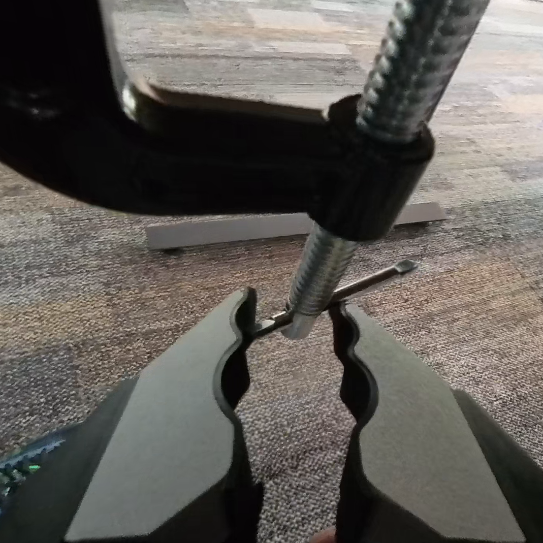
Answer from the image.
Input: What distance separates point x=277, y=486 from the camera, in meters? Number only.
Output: 0.587
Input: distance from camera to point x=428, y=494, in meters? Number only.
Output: 0.063
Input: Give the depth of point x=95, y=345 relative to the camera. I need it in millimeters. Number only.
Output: 703
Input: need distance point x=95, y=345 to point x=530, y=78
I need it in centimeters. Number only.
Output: 192.0
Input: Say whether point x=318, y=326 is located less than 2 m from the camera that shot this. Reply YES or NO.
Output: YES.
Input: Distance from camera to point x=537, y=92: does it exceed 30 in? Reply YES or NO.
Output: YES.
